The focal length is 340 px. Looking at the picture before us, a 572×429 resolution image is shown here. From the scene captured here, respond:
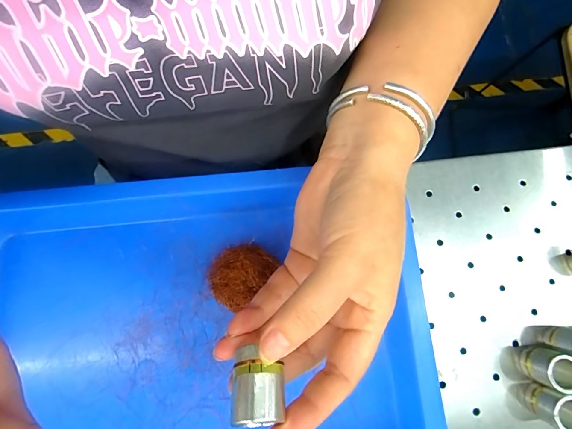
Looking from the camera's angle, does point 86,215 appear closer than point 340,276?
No

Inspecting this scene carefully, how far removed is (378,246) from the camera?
5.95 inches

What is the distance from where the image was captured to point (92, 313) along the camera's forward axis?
0.829 ft

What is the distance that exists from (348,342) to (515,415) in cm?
19.0

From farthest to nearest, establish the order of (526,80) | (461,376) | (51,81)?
(526,80) > (461,376) > (51,81)

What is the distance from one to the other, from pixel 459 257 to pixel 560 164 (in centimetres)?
11.8

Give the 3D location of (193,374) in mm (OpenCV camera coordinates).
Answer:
(-63, 111, 245)

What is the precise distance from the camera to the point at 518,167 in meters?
0.264

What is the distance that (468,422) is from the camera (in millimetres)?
233

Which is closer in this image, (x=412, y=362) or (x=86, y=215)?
(x=412, y=362)

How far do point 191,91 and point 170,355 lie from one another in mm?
180

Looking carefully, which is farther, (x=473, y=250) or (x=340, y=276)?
(x=473, y=250)

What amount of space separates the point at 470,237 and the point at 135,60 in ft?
0.835

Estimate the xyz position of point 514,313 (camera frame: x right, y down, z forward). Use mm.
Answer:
(172, 74, 244)

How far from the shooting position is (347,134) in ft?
0.610

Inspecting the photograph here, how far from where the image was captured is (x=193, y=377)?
0.244 metres

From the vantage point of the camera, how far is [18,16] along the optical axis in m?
0.149

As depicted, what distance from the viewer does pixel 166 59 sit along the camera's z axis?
0.570 ft

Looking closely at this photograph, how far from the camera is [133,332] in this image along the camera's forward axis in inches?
9.92

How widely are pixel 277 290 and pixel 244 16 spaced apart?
0.466 ft

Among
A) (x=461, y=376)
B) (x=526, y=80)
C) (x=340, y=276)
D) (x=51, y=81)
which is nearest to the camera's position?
(x=340, y=276)

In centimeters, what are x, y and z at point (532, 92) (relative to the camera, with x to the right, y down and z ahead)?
(77.5, -38.1, 98.3)

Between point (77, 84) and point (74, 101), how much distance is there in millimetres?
12
